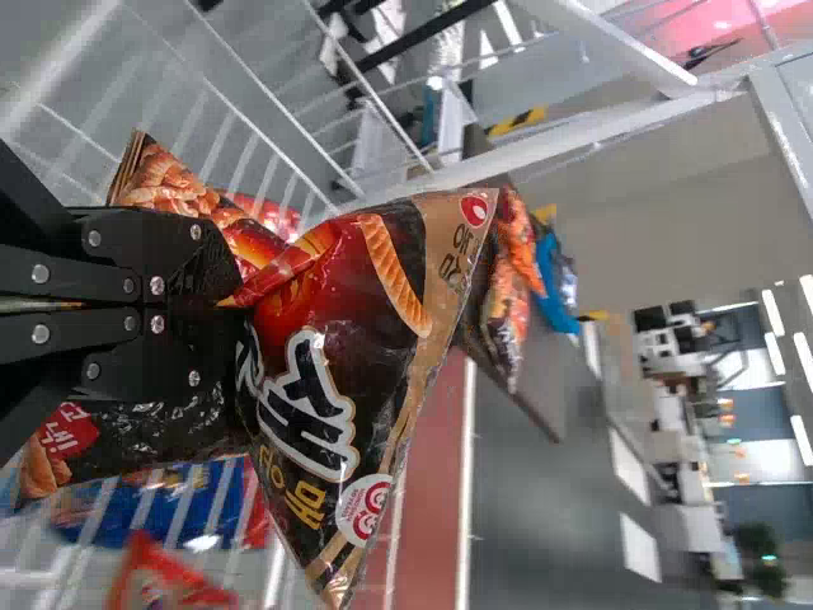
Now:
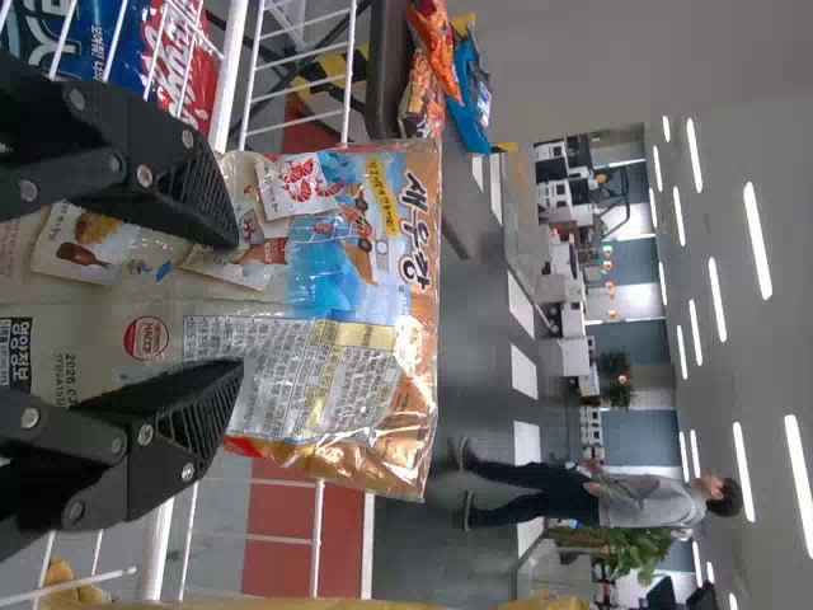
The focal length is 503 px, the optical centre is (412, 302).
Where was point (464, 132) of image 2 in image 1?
[550, 315]
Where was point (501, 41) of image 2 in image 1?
[582, 225]
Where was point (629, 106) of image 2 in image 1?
[724, 275]
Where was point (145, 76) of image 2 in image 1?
hidden
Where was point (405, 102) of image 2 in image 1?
[488, 308]
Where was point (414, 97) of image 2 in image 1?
[496, 302]
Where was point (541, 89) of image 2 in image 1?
[628, 264]
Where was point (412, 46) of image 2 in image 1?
[492, 252]
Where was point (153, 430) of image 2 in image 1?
out of view
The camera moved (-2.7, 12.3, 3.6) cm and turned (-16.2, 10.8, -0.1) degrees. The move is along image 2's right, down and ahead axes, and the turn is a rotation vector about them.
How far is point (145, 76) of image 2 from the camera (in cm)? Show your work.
Same point in image 1: hidden, so can't triangulate
Depth ≈ 30.6 cm
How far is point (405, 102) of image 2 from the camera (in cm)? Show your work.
Same point in image 1: (488, 308)
Lens distortion: small
Corrected for the turn = (488, 308) rotated by (16.2, -10.8, 0.1) degrees = (393, 163)
Disparity in y = 163 - 102 = 61 px
Pixels from centre = 163 - 302 = -139 px
Depth = (focal length * move down - pixels from centre * move ahead) / disparity = (503 * 12.3 - (-139) * 3.6) / 61 = (6186.9 - (-500.4)) / 61 = 6687.3 / 61 = 109.6 cm
